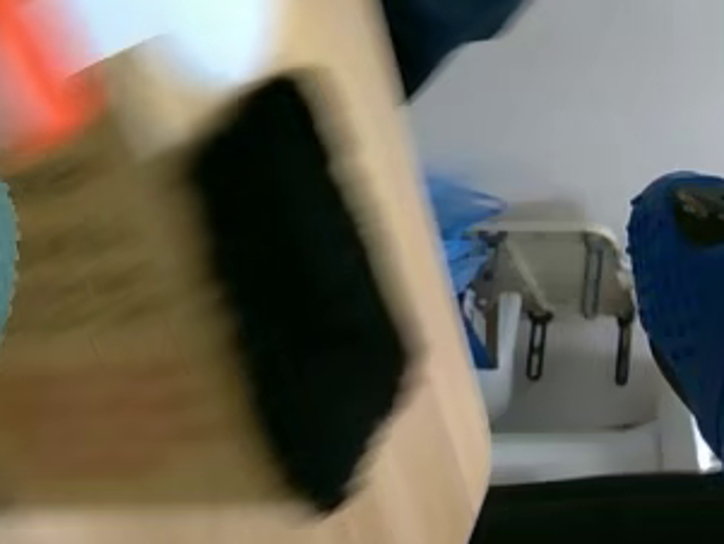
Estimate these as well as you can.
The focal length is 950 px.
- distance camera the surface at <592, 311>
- It's 254.9 centimetres away.
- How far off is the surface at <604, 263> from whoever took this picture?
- The surface at <604, 263> sits about 234.8 centimetres away.
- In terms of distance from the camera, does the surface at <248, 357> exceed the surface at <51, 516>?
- No.
